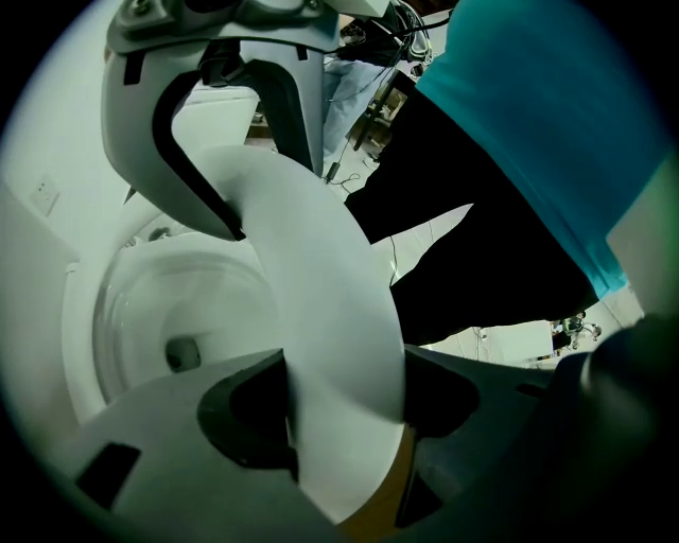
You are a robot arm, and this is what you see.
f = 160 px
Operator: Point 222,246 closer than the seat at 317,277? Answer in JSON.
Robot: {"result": false}
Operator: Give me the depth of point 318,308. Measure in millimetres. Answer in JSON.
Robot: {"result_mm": 66}
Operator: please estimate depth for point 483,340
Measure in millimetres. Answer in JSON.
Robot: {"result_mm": 1096}
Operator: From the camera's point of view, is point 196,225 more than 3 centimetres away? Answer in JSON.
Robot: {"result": true}
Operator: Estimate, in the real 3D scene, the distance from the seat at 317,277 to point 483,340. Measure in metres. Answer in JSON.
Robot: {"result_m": 1.773}
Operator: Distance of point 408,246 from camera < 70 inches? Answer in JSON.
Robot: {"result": true}
